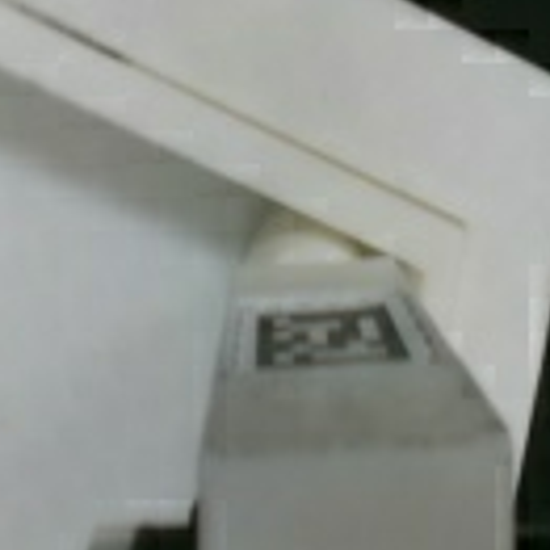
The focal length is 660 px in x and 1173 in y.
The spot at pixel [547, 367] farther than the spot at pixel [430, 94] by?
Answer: 3.7 centimeters
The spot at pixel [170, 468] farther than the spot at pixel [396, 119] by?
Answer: 3.6 centimeters
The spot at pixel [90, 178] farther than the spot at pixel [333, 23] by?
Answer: 2.8 centimeters
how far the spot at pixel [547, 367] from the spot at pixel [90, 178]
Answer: 11.4 centimeters
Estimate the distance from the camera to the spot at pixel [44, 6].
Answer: 12.3 centimeters
